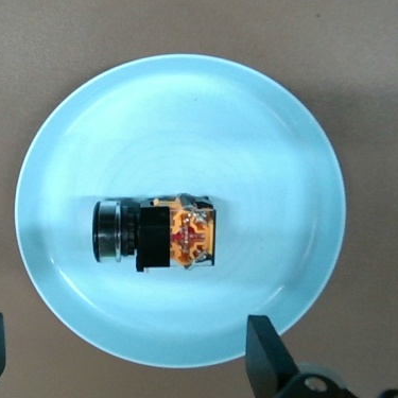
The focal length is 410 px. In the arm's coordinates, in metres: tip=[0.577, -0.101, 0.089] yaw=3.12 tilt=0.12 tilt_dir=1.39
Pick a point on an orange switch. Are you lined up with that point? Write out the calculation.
Orange switch: pixel (156, 234)
Where the gripper would land: (134, 270)
Gap right in the picture ≈ 0.013 m
Gap up in the picture ≈ 0.022 m
Picture right, in the arm's axes = (cos(yaw), sin(yaw)) = (cos(3.12), sin(3.12)) = (-1.000, 0.022)
Picture up, in the arm's axes = (-sin(yaw), cos(yaw)) = (-0.022, -1.000)
Move = gap right × picture right + gap up × picture up = 0.013 × (-1.000, 0.022) + 0.022 × (-0.022, -1.000) = (-0.013, -0.022) m
New position = tip + move = (0.577, -0.101) + (-0.013, -0.022) = (0.564, -0.123) m
Distance to move = √((-0.013)² + (-0.022)²) = 0.026 m
Lined up (within 0.02 m)? 0.026 ≥ 0.02, so no
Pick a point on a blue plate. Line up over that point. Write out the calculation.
Blue plate: pixel (275, 136)
Where the gripper would land: (134, 270)
Gap right in the picture ≈ 0.079 m
Gap up in the picture ≈ 0.072 m
Picture right, in the arm's axes = (cos(yaw), sin(yaw)) = (cos(3.12), sin(3.12)) = (-1.000, 0.022)
Picture up, in the arm's axes = (-sin(yaw), cos(yaw)) = (-0.022, -1.000)
Move = gap right × picture right + gap up × picture up = 0.079 × (-1.000, 0.022) + 0.072 × (-0.022, -1.000) = (-0.081, -0.070) m
New position = tip + move = (0.577, -0.101) + (-0.081, -0.070) = (0.496, -0.171) m
Distance to move = √((-0.081)² + (-0.070)²) = 0.107 m
Already lined up (within 0.02 m)? 0.107 ≥ 0.02, so no
